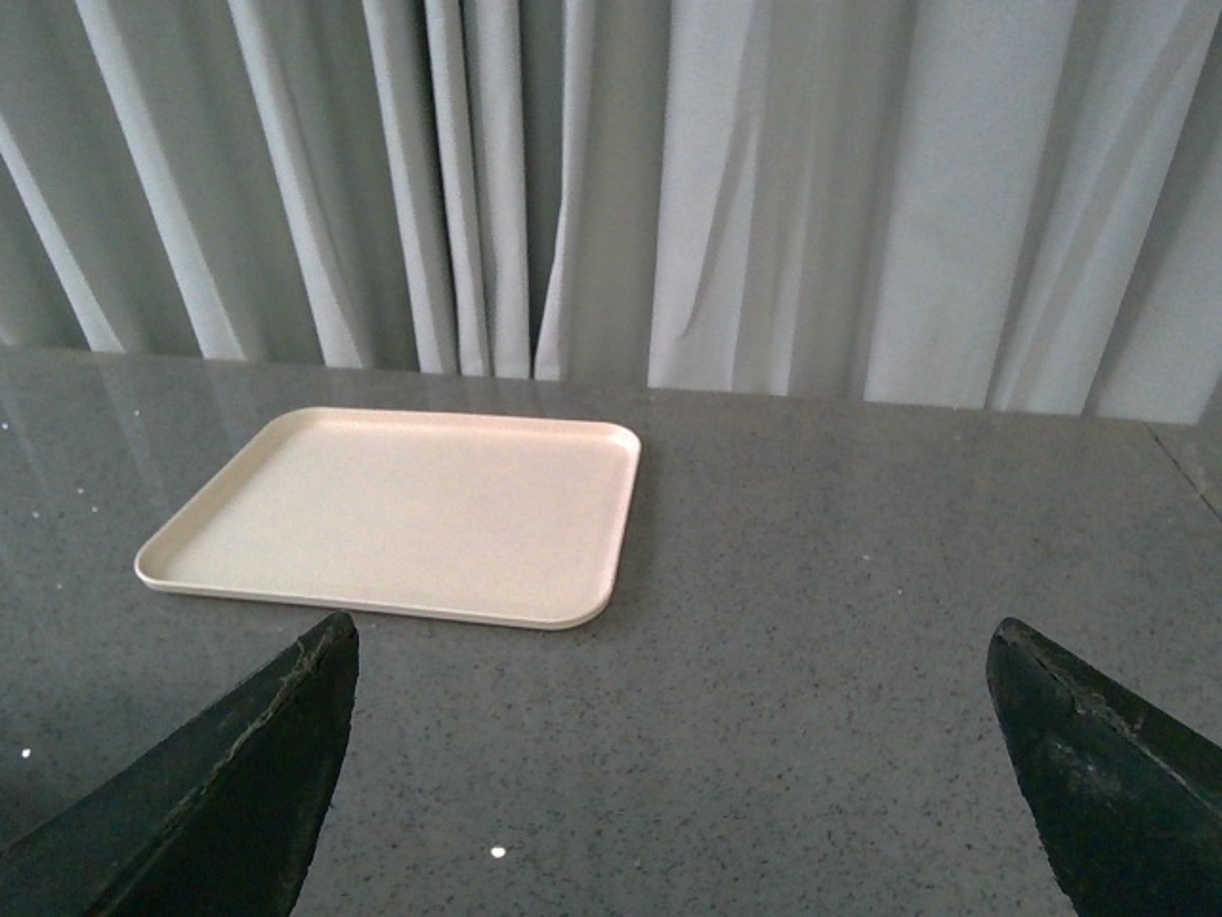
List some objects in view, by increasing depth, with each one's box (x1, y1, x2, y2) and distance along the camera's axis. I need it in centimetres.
- beige plastic tray: [136, 409, 640, 629]; 52.6 cm
- gray curtain: [0, 0, 1222, 422]; 54.4 cm

